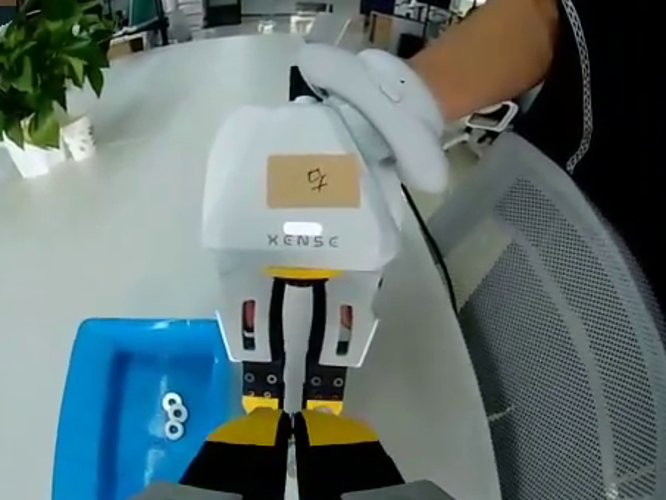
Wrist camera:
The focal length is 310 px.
**What depth would a depth sensor at the camera report for the surface at (222,180)? Tell me briefly.**
I'd estimate 8.7 centimeters.

**If I drew a straight line from the surface at (124,130) to the surface at (222,180), how long would it be? Tell me briefly.**
Looks like 58.3 centimeters.

**What's the depth to the surface at (44,338)? Tell me briefly.**
Depth: 19.8 centimeters.

**how far is it the surface at (324,190) to the surface at (272,16)
Tell me briefly.**
About 591.6 centimeters, straight-line.

**distance from camera to the surface at (272,16)? Tell me briefly.**
Maybe 425.6 centimeters.

**In this image, which is closer: the surface at (209,147) or the surface at (111,465)? Tell me briefly.**
It looks like the surface at (111,465) is nearer.

**From the viewpoint of this shot, is the surface at (324,190) under 19 centimeters away? Yes or no?**
yes

